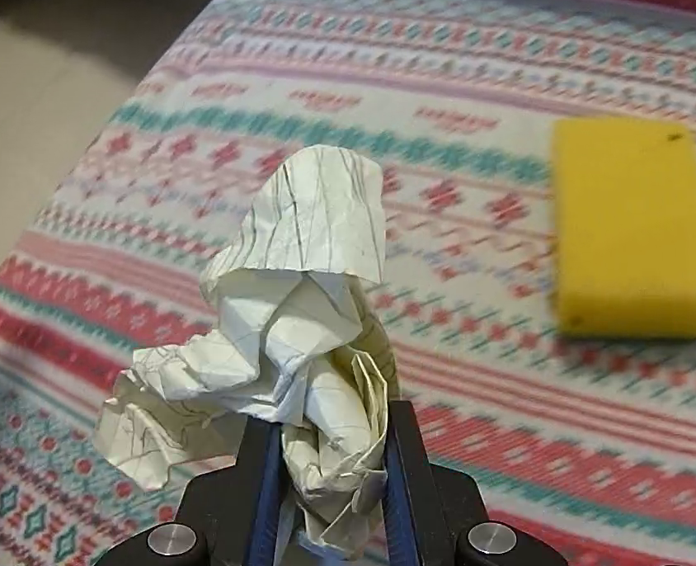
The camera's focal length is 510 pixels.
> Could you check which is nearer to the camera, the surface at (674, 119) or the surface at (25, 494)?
The surface at (25, 494) is the nearer one.
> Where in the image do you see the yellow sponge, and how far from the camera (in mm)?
(636, 228), 180 mm
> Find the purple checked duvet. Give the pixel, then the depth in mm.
I don't see the purple checked duvet anywhere in the frame.
